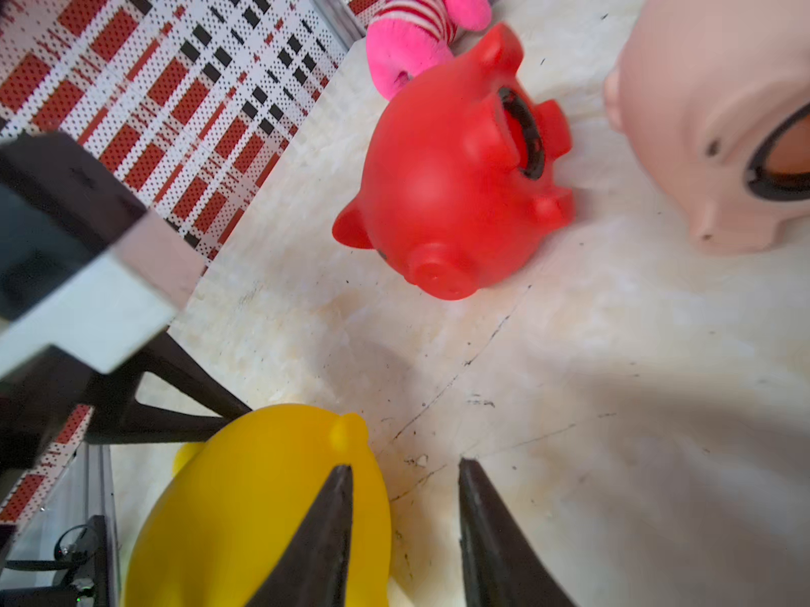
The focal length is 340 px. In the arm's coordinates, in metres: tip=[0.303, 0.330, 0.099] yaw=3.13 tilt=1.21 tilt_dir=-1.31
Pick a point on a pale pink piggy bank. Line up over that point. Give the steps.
Pale pink piggy bank: pixel (743, 87)
Spot straight below the gripper: (514, 526)
Offset right in the image ≈ 0.113 m
Offset up in the image ≈ 0.082 m
Image right, in the arm's axes = (cos(yaw), sin(yaw)) = (cos(3.13), sin(3.13)) = (-1.000, 0.012)
Image up, in the arm's axes = (-sin(yaw), cos(yaw)) = (-0.012, -1.000)
Move = offset right × image right + offset up × image up = 0.113 × (-1.000, 0.012) + 0.082 × (-0.012, -1.000) = (-0.114, -0.081) m
Target = tip + move = (0.303, 0.330) + (-0.114, -0.081) = (0.189, 0.249) m
Distance to move = √((-0.114)² + (-0.081)²) = 0.140 m
Already lined up (within 0.02 m)? 0.140 ≥ 0.02, so no
